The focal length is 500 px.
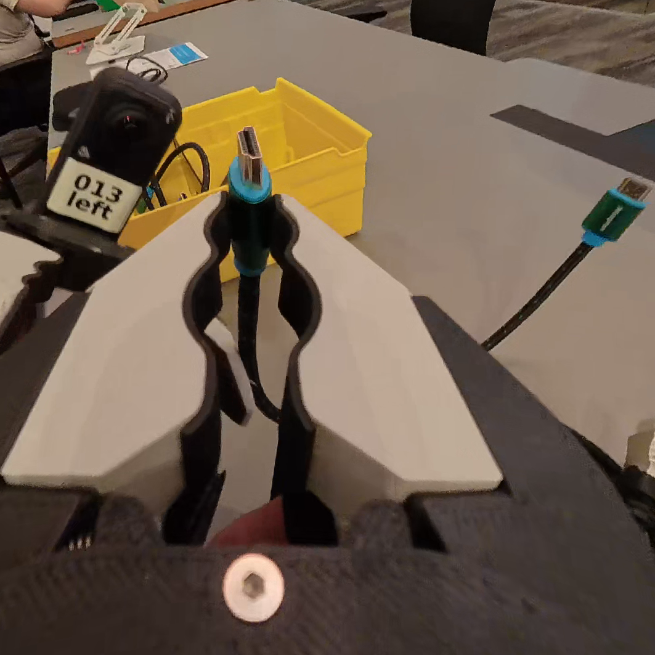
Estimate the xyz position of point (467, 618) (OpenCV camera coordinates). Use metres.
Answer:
(0.012, 0.027, 0.056)

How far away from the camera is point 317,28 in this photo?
3.629 feet

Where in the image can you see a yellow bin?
(300, 143)

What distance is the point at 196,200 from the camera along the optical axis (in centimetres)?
37.1

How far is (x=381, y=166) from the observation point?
58.0 cm

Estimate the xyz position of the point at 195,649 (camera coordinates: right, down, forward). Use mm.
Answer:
(-13, 29, 50)

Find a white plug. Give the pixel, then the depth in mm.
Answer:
(649, 450), 284 mm

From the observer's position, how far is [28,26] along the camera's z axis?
64.41 inches

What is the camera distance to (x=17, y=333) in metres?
0.132

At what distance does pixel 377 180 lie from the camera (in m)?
0.556

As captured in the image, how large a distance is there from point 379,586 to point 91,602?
28 mm

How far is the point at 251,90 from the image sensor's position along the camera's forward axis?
53.2cm

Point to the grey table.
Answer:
(492, 168)

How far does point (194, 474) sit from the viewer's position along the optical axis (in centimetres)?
7.7
